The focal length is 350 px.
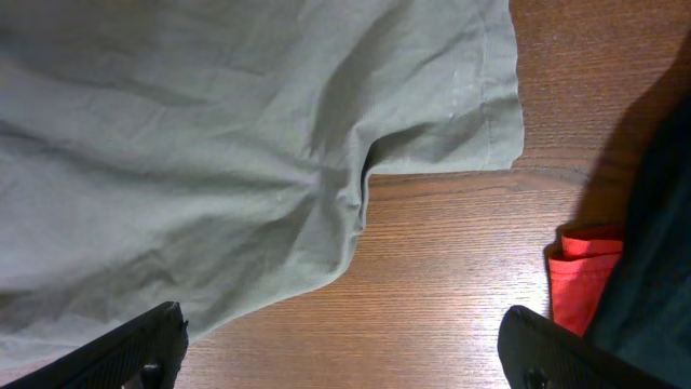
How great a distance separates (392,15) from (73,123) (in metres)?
0.241

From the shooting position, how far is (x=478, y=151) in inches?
8.94

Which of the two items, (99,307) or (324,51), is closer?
(324,51)

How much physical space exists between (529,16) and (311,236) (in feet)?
0.646

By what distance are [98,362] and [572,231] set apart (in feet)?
0.846

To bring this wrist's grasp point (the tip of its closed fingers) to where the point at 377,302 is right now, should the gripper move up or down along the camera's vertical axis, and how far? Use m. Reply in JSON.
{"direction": "down", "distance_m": 0.044}

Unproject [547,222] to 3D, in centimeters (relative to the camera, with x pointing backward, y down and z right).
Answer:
(-23.1, 1.9, 13.6)

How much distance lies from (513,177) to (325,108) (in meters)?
0.132

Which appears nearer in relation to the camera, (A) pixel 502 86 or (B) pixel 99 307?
(A) pixel 502 86

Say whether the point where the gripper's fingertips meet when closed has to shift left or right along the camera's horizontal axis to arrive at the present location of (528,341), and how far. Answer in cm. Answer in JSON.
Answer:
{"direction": "right", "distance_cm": 4.4}

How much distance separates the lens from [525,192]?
229mm

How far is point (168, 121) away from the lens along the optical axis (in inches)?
9.78

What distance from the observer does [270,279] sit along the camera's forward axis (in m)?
0.262

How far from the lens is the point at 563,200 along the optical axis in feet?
0.745

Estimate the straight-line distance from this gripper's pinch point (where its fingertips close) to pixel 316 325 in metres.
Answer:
0.183

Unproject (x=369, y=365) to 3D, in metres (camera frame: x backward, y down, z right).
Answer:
(-0.267, 0.132, 0.021)

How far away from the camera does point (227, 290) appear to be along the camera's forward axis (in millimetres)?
268

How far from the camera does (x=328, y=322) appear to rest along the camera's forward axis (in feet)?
0.864

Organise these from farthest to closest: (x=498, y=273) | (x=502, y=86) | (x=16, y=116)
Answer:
(x=16, y=116) → (x=498, y=273) → (x=502, y=86)

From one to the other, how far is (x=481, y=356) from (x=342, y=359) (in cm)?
10.2

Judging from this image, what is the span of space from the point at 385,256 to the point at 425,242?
3.0 cm

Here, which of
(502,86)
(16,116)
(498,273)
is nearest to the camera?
(502,86)

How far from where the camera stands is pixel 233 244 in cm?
26.0

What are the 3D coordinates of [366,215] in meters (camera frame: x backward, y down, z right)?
(-0.244, 0.016, 0.017)

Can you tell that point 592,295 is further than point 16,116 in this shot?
No

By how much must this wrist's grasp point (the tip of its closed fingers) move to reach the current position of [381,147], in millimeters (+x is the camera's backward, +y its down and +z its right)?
(-139, -65, 26)

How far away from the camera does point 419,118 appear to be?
22.8 centimetres
